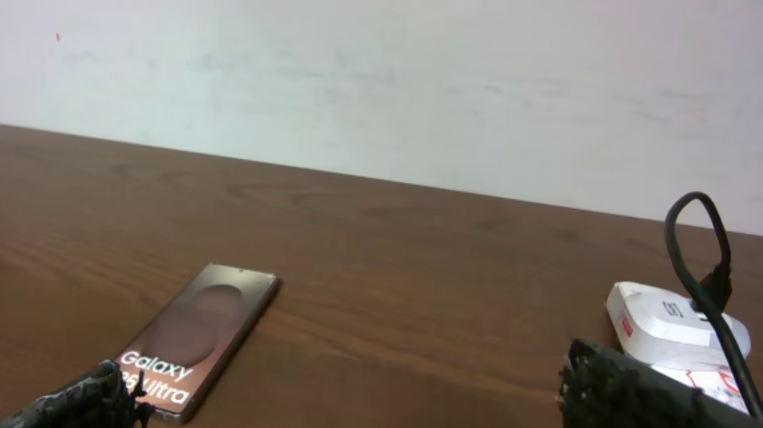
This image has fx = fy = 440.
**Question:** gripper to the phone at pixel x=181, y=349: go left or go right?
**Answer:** left

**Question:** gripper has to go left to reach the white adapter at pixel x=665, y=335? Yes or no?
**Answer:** no

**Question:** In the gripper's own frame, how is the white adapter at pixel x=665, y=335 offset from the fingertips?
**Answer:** 222 mm to the right, 109 mm down, 162 mm forward

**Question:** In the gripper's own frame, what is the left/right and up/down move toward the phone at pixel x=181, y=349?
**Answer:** 115 mm to the left, 147 mm down

